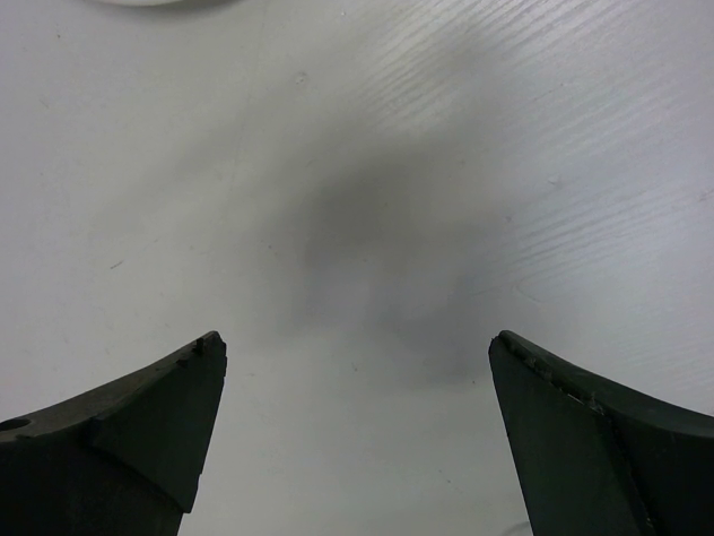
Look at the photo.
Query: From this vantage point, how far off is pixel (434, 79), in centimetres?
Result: 17.5 cm.
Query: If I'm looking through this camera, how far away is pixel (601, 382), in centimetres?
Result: About 9.5 cm.
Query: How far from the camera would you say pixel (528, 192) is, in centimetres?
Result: Maybe 18.6 cm.
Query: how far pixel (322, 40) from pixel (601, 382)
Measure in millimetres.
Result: Best guess: 158 mm.
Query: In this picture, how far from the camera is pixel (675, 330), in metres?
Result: Close to 0.196 m.
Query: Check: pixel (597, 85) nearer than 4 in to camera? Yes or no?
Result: No.
